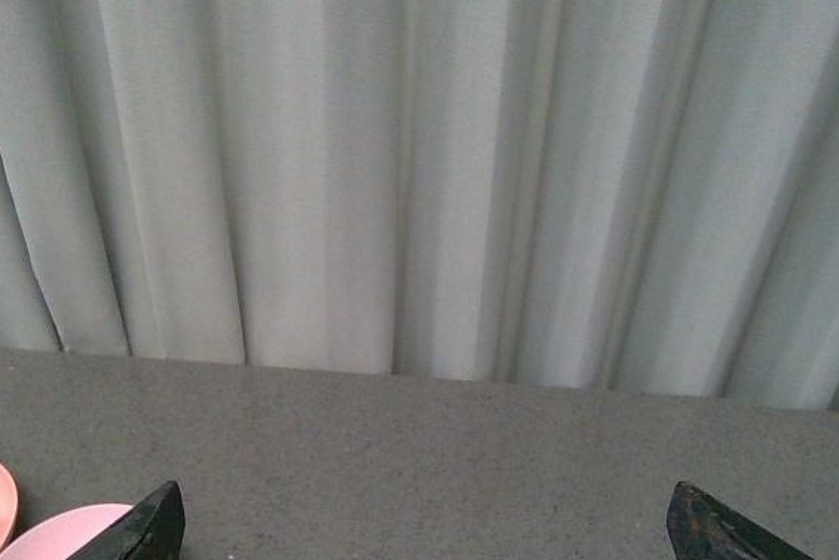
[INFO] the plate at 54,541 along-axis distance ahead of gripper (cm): 22.2
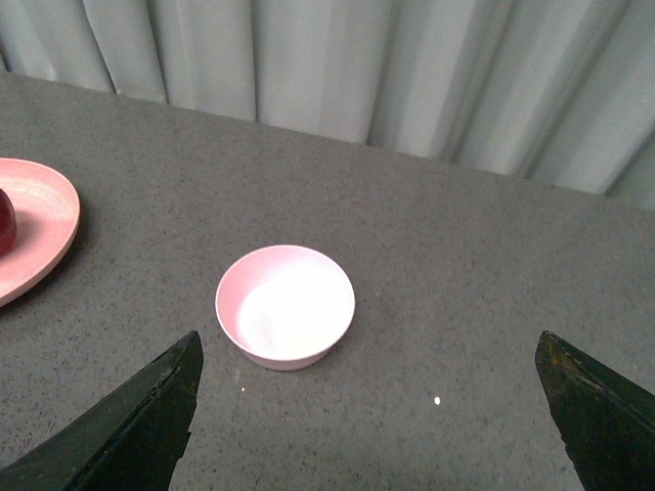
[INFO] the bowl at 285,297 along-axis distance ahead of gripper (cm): 25.5
